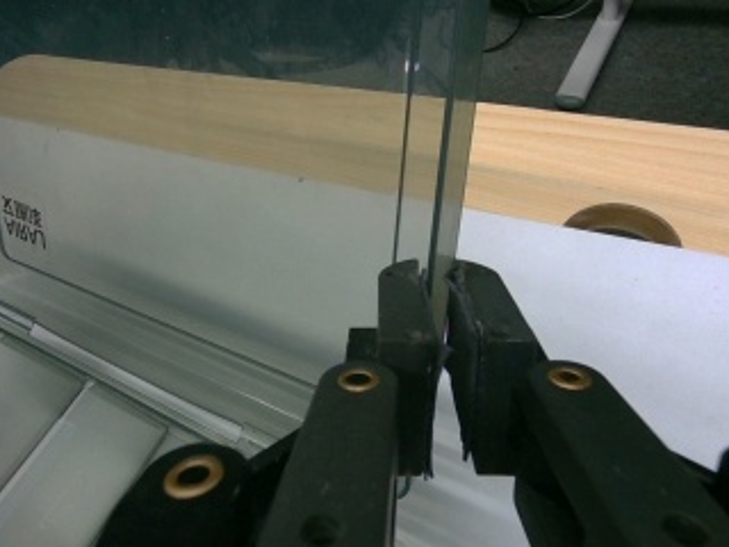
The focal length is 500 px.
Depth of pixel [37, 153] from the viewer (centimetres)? Around 17.0 cm
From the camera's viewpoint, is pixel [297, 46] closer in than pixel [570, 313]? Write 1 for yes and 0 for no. 1
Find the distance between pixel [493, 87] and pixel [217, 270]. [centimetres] Around 127.3 cm
